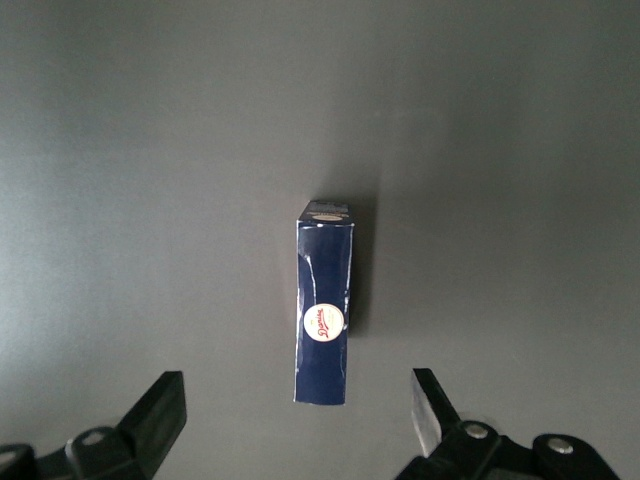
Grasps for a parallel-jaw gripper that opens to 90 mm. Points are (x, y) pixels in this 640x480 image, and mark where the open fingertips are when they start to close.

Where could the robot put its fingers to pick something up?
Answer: [[285, 302], [359, 305]]

